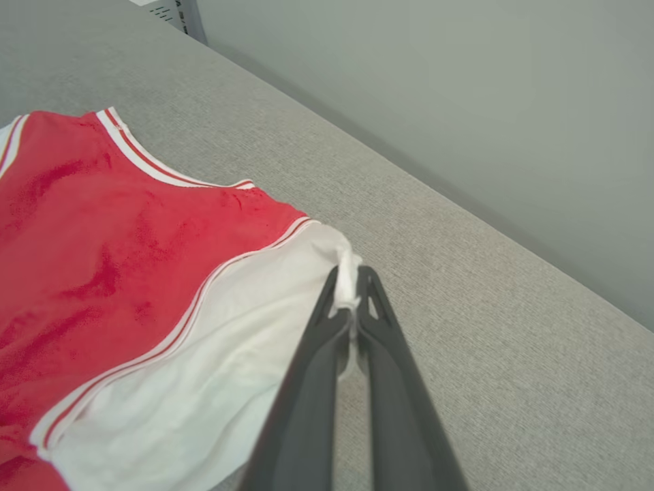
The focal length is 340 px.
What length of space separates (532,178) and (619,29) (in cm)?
18.6

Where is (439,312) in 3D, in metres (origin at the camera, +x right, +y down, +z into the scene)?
(0.089, 0.053, 0.261)

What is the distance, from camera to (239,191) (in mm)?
285

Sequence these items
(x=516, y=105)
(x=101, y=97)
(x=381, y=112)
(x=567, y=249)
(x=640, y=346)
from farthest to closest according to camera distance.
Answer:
(x=381, y=112), (x=567, y=249), (x=516, y=105), (x=101, y=97), (x=640, y=346)

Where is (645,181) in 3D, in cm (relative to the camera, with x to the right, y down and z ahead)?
(33.5, -6.7, 33.0)

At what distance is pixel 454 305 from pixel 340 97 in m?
0.426

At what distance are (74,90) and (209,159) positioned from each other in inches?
6.39

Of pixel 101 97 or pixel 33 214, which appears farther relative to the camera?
pixel 101 97

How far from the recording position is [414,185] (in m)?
0.330

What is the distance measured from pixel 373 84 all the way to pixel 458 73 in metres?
0.140

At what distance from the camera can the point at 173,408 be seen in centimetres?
17.9

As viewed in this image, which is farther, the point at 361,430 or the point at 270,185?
the point at 270,185

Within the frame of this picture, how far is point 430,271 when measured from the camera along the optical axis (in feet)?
0.913

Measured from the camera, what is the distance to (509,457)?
0.219 m

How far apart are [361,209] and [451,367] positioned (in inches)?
5.80

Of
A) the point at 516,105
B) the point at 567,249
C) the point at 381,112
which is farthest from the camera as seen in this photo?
the point at 381,112

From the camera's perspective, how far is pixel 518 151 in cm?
40.8

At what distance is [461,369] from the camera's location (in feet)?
0.793

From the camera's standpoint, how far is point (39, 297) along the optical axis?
8.31 inches

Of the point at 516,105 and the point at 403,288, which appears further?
the point at 516,105

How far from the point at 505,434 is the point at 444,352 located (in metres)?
0.066

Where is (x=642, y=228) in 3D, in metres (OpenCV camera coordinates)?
(0.365, -0.020, 0.363)

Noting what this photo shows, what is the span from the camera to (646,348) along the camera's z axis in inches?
10.85
